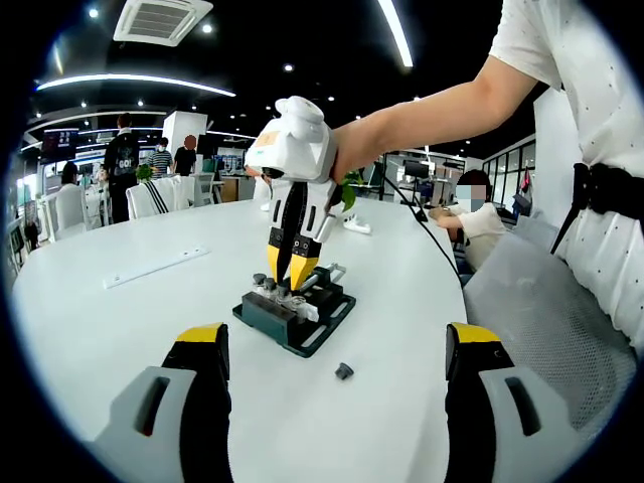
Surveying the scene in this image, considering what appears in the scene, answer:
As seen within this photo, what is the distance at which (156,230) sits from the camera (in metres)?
0.56

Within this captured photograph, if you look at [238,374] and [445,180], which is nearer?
[238,374]

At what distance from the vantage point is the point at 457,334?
0.08 meters

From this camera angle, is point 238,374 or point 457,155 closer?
point 238,374

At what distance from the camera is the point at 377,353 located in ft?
0.78

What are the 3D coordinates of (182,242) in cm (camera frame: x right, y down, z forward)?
(-43.8, 1.6, 50.9)

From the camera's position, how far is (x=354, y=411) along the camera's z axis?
15.4cm

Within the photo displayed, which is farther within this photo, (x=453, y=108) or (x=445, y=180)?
(x=445, y=180)

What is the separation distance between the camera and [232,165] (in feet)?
17.78

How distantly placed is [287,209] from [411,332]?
246 millimetres

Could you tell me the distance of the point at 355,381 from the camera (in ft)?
0.63

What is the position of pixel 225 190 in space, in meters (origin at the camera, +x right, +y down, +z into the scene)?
(-2.464, -1.064, 4.402)

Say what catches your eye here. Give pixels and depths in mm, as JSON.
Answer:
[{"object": "vise", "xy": [296, 314], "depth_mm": 237}]

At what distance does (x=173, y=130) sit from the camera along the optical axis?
148.30 inches

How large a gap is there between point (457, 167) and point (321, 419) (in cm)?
614.3

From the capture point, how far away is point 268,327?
0.24 m

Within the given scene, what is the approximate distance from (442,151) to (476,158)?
103.5 cm

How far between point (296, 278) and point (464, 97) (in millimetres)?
302
